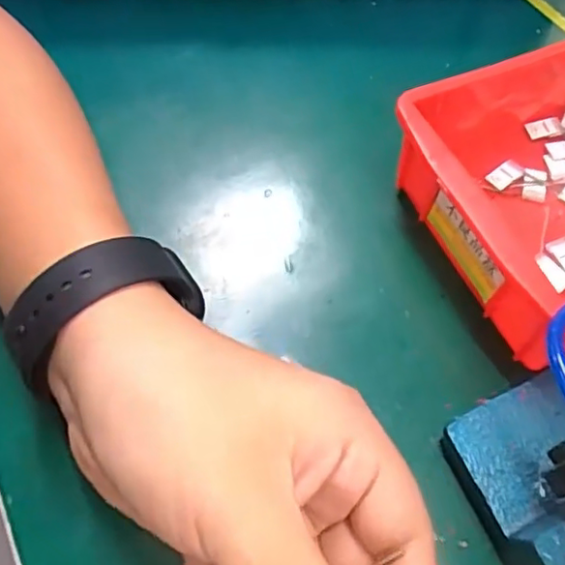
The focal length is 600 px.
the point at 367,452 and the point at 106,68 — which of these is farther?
the point at 106,68

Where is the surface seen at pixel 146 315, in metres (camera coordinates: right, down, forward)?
(-0.044, 0.009, 0.210)

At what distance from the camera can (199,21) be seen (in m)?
0.374

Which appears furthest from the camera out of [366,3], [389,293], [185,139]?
[366,3]

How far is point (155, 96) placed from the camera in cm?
35.4

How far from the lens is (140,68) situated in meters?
0.363

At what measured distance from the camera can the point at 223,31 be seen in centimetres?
37.1

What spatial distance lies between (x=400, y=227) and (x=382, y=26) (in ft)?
0.498

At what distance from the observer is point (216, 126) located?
342 millimetres

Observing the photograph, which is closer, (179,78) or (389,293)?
(389,293)

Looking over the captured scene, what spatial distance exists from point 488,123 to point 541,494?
18.3cm

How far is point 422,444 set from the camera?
0.261 metres

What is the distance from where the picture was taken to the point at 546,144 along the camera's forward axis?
317mm

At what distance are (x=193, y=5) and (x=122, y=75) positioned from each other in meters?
0.070

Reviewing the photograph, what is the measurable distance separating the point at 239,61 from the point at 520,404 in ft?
0.813

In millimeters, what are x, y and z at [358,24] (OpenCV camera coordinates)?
(49, -168, 368)

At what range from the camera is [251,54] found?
35.9 centimetres

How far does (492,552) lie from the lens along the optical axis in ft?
0.793

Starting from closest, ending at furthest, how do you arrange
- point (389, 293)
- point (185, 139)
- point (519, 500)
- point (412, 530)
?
point (412, 530) < point (519, 500) < point (389, 293) < point (185, 139)

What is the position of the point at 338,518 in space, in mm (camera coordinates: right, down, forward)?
(19, 73, 208)

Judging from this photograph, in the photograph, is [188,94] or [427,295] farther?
[188,94]
